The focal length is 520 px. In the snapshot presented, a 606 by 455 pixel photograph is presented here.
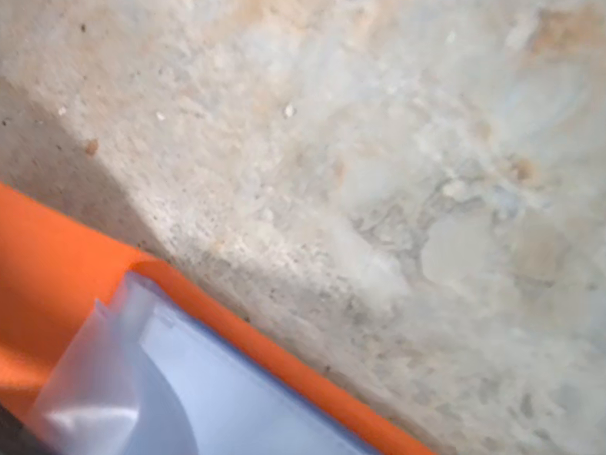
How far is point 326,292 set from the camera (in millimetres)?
103

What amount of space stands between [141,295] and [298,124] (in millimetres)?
44

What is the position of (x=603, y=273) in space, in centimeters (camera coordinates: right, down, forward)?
(4.3, 0.8, 9.4)

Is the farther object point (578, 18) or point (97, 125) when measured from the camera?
point (97, 125)

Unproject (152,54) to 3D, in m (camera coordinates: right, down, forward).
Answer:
(-0.033, -0.034, 0.116)

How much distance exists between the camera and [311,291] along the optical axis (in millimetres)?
104

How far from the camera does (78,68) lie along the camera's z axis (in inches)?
4.78

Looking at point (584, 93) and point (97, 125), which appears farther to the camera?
point (97, 125)

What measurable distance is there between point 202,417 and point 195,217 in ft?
0.13

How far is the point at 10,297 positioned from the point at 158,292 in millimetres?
42

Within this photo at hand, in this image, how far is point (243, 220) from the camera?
10.9 cm

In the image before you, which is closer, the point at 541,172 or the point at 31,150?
the point at 541,172

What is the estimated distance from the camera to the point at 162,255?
11.3 centimetres

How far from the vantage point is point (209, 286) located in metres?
0.11

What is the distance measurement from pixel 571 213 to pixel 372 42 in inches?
1.64

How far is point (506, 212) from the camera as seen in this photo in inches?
3.85

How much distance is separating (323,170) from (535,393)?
0.05 m

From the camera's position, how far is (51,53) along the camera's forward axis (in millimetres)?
124

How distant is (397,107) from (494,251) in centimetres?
2.8

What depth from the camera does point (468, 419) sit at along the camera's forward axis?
0.10m

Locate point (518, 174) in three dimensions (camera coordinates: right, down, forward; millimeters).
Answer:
(32, -6, 98)
